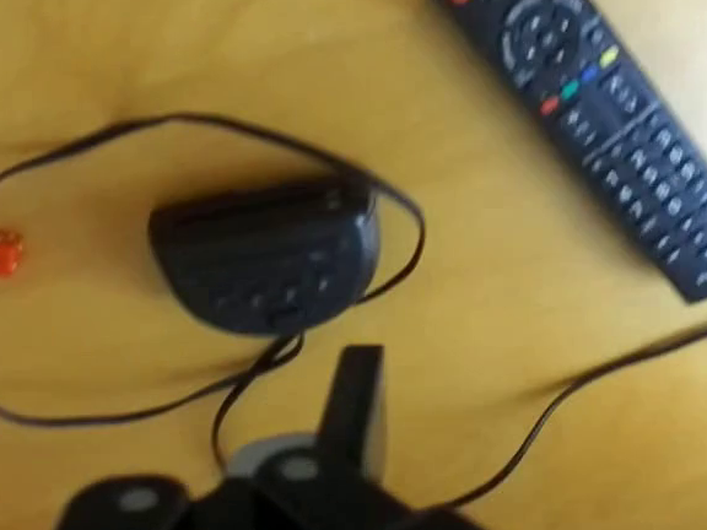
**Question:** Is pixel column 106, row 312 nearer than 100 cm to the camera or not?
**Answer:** Yes

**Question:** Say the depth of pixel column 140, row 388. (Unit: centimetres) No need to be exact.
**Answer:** About 46 cm

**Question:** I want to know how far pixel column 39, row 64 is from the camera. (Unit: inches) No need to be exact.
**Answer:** About 16 in

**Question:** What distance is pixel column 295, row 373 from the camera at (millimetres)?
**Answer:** About 465 mm

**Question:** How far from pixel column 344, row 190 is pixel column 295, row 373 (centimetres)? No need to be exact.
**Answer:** About 11 cm

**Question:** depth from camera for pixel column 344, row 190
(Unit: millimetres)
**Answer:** About 407 mm

